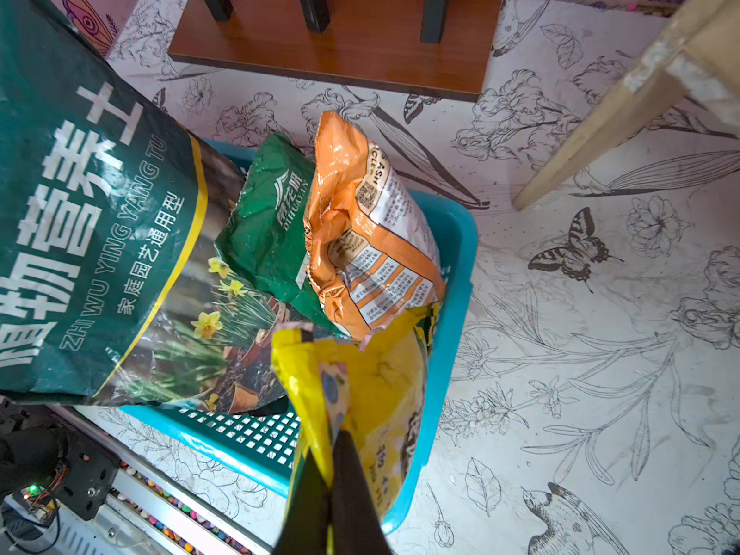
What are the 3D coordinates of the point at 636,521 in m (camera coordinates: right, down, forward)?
(0.245, 0.212, 0.326)

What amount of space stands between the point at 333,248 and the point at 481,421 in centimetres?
24.9

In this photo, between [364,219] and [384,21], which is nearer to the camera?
[364,219]

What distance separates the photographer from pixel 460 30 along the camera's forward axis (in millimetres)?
415

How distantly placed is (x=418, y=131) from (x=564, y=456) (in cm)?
37.3

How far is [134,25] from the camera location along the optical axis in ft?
1.55

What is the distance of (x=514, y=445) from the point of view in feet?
1.12

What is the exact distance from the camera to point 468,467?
0.34 metres

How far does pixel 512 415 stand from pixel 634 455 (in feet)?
0.36

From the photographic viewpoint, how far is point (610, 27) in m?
0.42

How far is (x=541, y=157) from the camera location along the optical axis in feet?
1.29

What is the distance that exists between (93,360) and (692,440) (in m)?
0.52

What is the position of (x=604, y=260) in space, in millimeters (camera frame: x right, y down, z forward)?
(250, -18, 370)

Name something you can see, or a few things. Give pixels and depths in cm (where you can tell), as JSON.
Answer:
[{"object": "teal basket", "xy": [459, 268], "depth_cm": 27.1}, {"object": "yellow fertilizer bag", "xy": [382, 384]}, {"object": "smaller green bag", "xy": [268, 230], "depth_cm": 22.6}]

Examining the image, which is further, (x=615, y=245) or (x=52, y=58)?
(x=615, y=245)

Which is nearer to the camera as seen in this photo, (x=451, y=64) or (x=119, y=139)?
(x=119, y=139)

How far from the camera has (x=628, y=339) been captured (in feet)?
1.16

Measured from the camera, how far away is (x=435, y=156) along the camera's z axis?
40.3 centimetres
